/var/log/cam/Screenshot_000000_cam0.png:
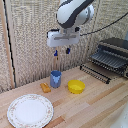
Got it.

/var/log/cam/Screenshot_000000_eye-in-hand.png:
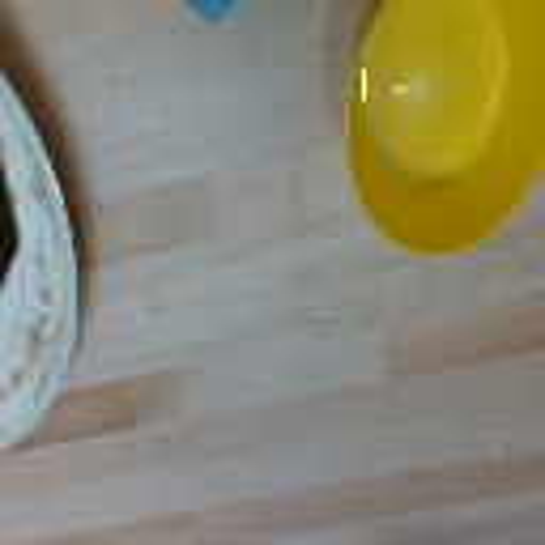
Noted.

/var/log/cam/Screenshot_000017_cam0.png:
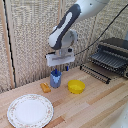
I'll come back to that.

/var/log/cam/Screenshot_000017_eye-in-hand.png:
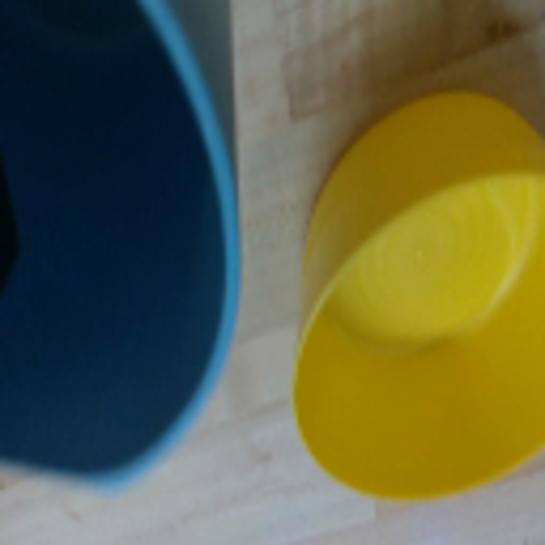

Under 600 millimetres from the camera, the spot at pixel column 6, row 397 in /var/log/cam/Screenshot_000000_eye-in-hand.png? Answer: Yes.
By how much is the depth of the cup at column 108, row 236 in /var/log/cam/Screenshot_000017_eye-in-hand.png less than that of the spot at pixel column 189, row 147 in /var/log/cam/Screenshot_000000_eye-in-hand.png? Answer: 214 millimetres.
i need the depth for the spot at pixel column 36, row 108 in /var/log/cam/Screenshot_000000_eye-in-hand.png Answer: 319 millimetres.
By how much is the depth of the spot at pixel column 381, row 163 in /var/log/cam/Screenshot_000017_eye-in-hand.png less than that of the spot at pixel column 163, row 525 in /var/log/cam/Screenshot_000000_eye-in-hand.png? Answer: 289 millimetres.
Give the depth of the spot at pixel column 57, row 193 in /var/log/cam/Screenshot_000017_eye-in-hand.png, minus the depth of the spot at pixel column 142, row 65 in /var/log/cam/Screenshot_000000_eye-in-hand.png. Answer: -188 millimetres.
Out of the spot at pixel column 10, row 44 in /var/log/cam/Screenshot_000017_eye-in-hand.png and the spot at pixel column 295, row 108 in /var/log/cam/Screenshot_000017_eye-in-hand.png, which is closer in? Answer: The spot at pixel column 10, row 44 in /var/log/cam/Screenshot_000017_eye-in-hand.png.
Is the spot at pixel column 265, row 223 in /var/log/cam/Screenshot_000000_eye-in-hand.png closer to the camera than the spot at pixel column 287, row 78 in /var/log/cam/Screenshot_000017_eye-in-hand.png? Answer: No.
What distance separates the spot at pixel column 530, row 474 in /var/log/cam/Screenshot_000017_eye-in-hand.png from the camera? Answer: 307 millimetres.
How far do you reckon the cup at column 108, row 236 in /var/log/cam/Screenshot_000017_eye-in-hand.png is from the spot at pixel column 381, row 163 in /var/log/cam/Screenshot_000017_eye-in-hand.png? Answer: 83 millimetres.
